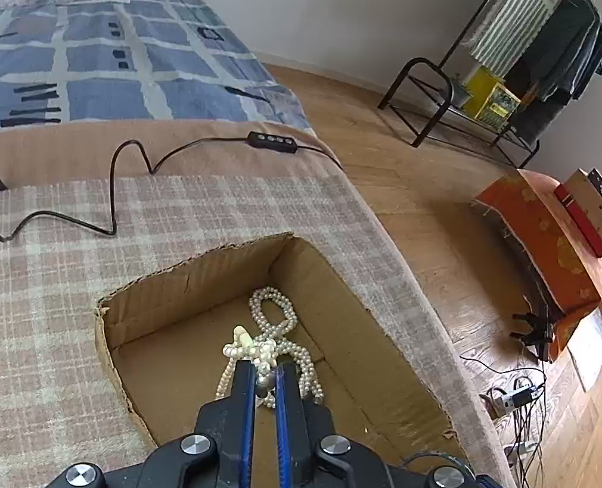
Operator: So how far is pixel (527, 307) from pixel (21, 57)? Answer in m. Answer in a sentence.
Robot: The distance is about 1.72 metres.
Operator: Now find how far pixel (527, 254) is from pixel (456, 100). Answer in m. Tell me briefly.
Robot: Approximately 0.87 metres.
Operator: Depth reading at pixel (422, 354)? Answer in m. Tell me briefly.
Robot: Roughly 0.35 metres from the viewpoint.
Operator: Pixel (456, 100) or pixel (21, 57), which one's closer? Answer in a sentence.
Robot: Pixel (21, 57) is nearer.
